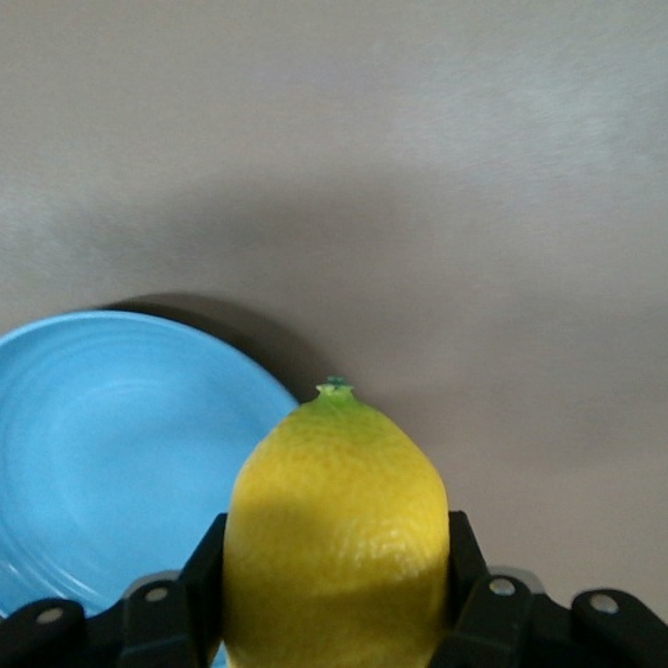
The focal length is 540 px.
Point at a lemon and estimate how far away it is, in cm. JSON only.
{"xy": [336, 543], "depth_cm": 11.3}
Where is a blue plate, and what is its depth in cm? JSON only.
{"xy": [93, 437], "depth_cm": 25.4}
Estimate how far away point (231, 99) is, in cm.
21.9
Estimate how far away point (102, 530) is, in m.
0.27
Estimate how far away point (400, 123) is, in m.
0.22
